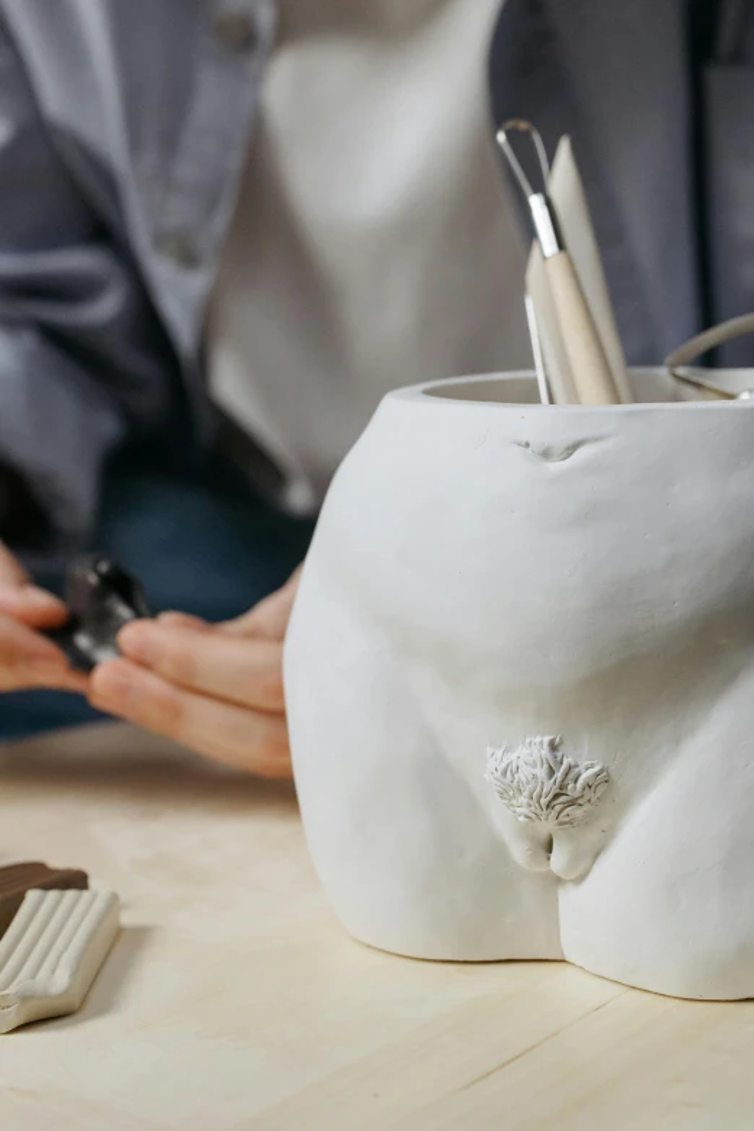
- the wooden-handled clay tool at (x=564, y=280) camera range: 52.4 cm
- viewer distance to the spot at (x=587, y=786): 49.4 cm
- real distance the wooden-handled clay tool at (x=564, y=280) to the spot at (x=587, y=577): 8.4 cm
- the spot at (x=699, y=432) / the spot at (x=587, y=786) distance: 8.6 cm
